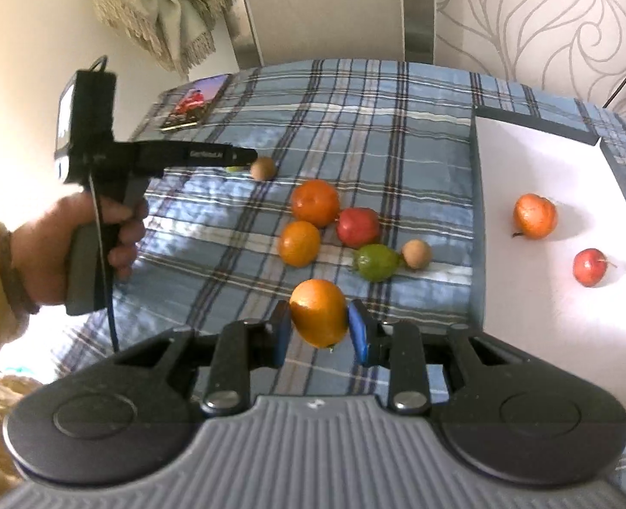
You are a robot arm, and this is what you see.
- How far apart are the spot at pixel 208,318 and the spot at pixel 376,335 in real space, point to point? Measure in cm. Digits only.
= 16.2
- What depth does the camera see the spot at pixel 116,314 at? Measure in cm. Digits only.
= 23.6
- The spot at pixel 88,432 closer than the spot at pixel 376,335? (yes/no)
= yes
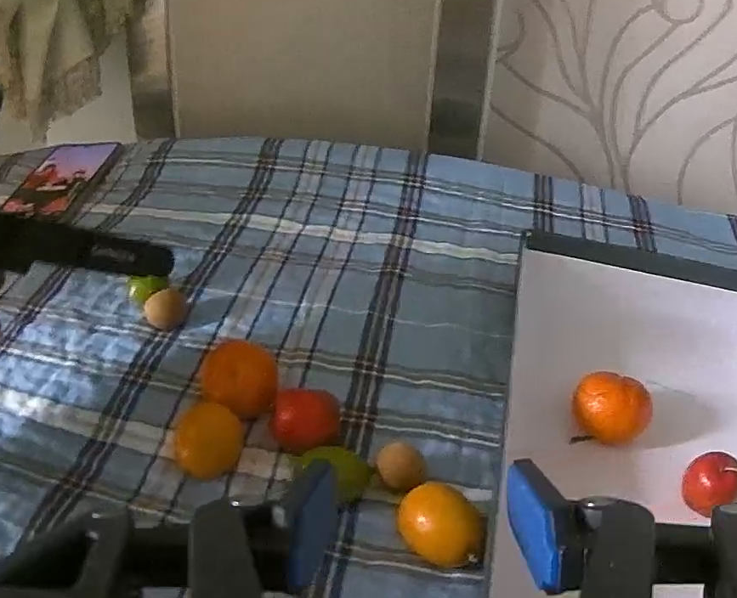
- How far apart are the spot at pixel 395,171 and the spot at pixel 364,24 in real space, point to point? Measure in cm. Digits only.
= 17.2
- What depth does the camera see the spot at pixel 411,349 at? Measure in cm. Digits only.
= 35.8
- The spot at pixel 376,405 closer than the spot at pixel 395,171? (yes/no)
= yes
